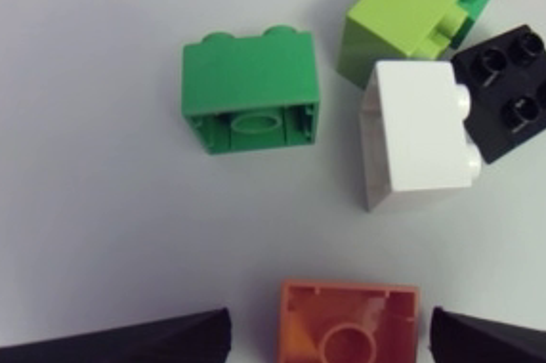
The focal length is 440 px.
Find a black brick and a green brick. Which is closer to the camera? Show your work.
Black brick: at (516, 92), depth: about 11.6 cm
Green brick: at (252, 92), depth: about 9.4 cm
Comparison: 9.4 < 11.6
Closer to the camera: green brick
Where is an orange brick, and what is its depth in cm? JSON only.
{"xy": [350, 344], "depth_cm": 10.0}
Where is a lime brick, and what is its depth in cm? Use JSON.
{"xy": [411, 12], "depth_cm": 10.1}
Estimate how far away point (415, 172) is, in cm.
9.4
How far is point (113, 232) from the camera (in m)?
0.117
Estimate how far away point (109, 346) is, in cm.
6.6
